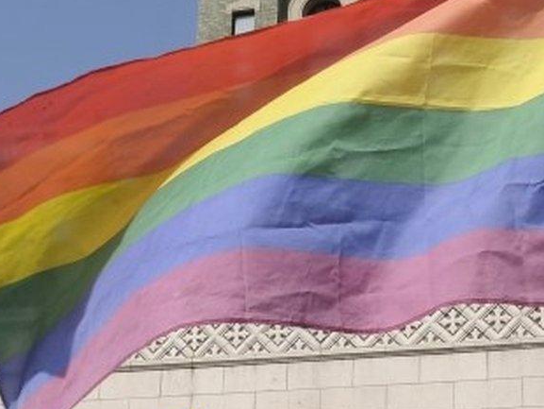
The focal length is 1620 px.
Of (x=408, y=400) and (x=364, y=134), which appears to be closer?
(x=364, y=134)

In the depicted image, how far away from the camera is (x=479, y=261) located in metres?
8.96

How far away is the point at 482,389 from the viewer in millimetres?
14230

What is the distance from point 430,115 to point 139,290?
6.53 feet

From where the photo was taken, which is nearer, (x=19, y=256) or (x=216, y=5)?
(x=19, y=256)

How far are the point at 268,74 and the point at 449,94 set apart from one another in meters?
1.14

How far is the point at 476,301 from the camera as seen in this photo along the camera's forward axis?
354 inches

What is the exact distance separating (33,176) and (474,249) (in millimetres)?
2780

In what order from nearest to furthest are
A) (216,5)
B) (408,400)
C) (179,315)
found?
(179,315) → (408,400) → (216,5)

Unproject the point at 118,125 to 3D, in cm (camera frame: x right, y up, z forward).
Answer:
(-94, 48, 993)

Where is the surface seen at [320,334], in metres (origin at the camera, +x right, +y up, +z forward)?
(0.45, -1.21, 15.06)

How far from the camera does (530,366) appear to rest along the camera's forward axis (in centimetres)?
1419

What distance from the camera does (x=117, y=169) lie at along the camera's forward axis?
9904 mm

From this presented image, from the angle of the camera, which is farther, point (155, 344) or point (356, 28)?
point (155, 344)

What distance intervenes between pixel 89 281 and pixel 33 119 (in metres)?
1.08

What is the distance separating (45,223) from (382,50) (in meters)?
2.29

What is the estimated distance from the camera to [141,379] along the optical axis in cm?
1528

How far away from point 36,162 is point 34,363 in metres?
1.23

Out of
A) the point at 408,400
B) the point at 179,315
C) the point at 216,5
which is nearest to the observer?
the point at 179,315

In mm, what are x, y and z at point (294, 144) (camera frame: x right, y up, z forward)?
(134, 351, 9582)

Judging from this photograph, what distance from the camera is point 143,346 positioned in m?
9.33

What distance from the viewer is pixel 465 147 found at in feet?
30.8

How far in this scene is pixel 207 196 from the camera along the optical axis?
9662 millimetres
